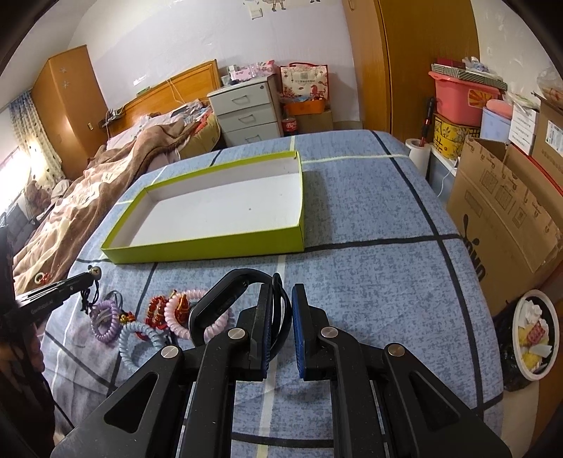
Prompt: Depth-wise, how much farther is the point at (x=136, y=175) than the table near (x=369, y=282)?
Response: Depth difference is 517 mm.

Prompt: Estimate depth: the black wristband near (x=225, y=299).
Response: 119 mm.

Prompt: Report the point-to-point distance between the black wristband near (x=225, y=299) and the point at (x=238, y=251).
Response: My estimate is 85 mm.

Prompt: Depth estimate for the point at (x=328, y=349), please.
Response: That's 69 mm.

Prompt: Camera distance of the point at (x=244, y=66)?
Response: About 1309 mm from the camera.

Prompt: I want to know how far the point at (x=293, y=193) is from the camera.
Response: Roughly 263 mm from the viewpoint.

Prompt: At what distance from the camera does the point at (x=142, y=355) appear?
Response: It's 151 mm away.

